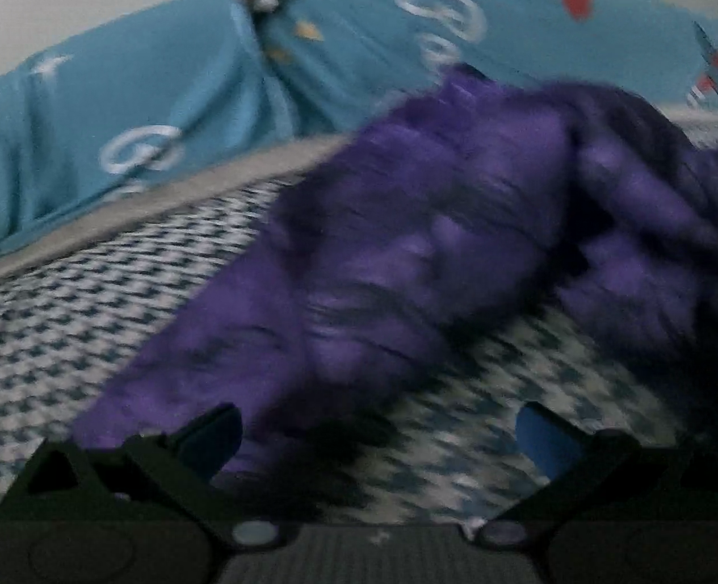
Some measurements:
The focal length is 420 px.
1. What is the distance between the camera and the blue-and-white houndstooth sheet at (29, 326), in centimeters? No need to be exact.
The blue-and-white houndstooth sheet at (29, 326) lies at roughly 25 cm from the camera.
2. What is the distance between the camera and the grey border strip at (171, 190), in centimeters? No need to be exact.
The grey border strip at (171, 190) lies at roughly 32 cm from the camera.
3. What is the distance between the camera and the teal printed cover at (200, 87), in centimeters? No need to be exact.
The teal printed cover at (200, 87) lies at roughly 31 cm from the camera.
4. What is the distance between the camera and the spot at (275, 159), in centimeters? No need to be exact.
The spot at (275, 159) lies at roughly 34 cm from the camera.
5. What is the distance between the camera and the crumpled purple garment at (427, 235), in centimeters? No need to be exact.
The crumpled purple garment at (427, 235) lies at roughly 18 cm from the camera.
6. What is the distance between the camera and the spot at (290, 148), in centimeters? No need to be exact.
The spot at (290, 148) lies at roughly 34 cm from the camera.
7. How far is the spot at (200, 208) from where the picture was taken, in centimeters? No need to be exact.
The spot at (200, 208) is at a depth of 32 cm.
